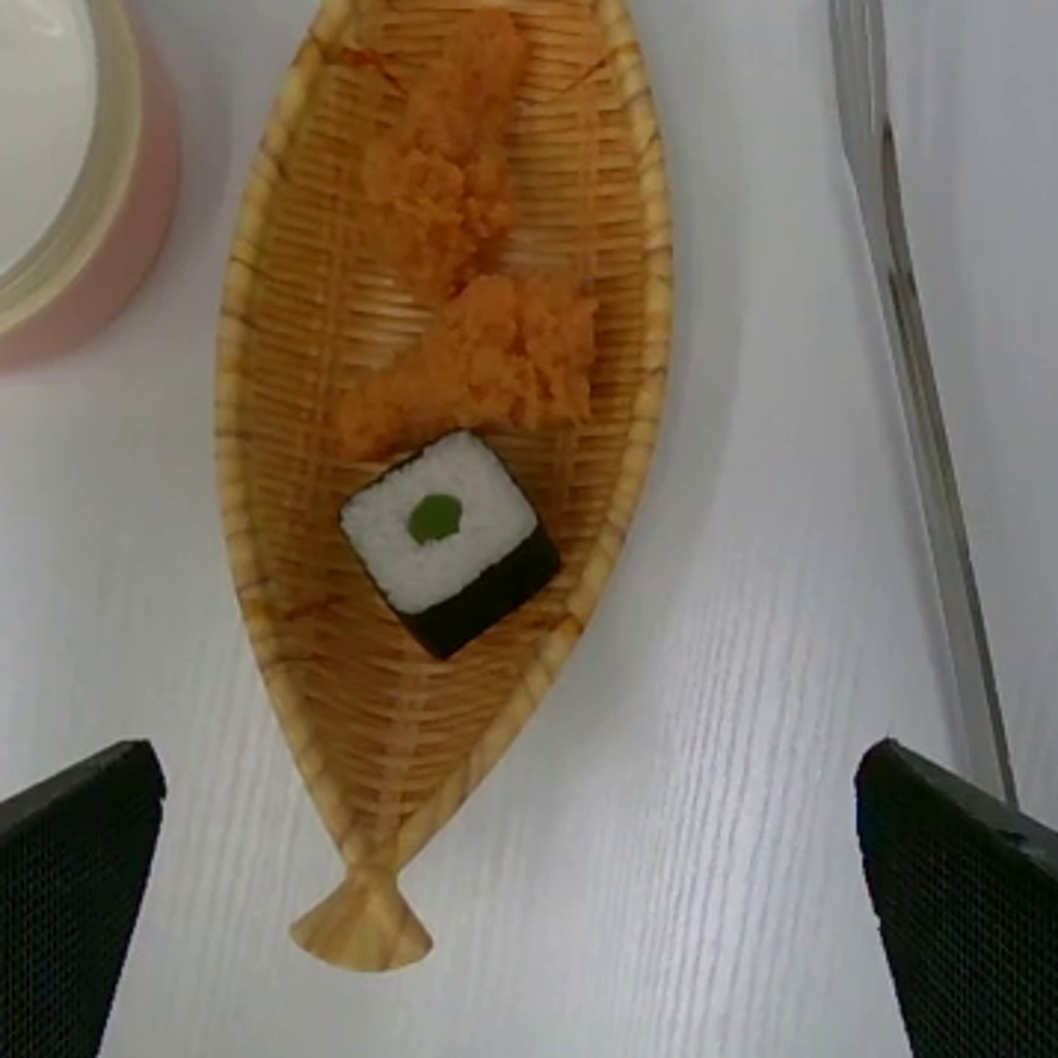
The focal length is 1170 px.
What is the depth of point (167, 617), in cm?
30.9
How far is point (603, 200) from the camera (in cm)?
28.3
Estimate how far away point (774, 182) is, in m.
0.30
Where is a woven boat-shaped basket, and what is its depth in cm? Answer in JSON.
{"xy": [395, 733], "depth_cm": 28.1}
